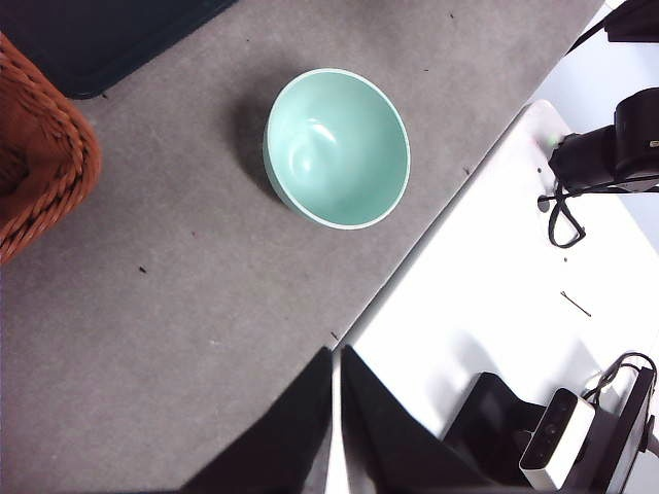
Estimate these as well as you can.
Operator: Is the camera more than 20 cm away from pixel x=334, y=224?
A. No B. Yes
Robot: B
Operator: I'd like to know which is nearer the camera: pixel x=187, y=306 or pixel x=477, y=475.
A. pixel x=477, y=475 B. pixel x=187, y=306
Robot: A
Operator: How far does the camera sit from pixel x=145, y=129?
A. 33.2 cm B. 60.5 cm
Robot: A
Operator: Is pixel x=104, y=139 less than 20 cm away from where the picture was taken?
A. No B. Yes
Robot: A
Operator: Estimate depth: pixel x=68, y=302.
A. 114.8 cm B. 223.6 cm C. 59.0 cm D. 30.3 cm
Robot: D
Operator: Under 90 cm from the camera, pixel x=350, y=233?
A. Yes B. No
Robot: A
